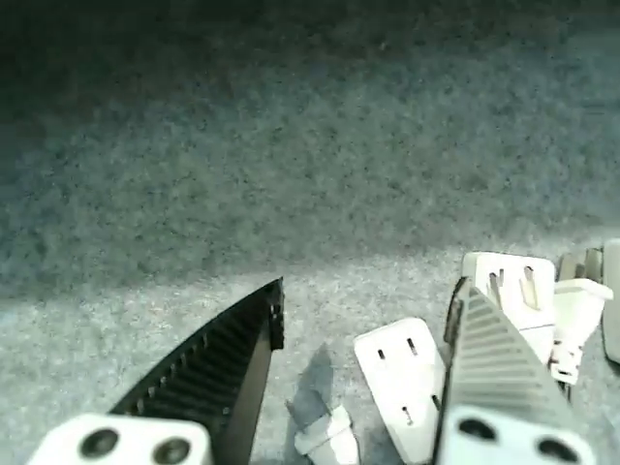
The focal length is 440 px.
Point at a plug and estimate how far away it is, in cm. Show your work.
Pixel: (325, 430)
Opposite edges: (294, 436), (351, 424)
Apparent size = √((351 - 294)² + (436 - 424)²) = 58 px
Physical size ≈ 2.3 cm
Depth = focal length · physical size / apparent size = 440 · 2.3 / 58 = 17.4 cm
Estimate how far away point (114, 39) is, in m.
0.185
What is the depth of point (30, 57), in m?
0.186
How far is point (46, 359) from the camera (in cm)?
18.0
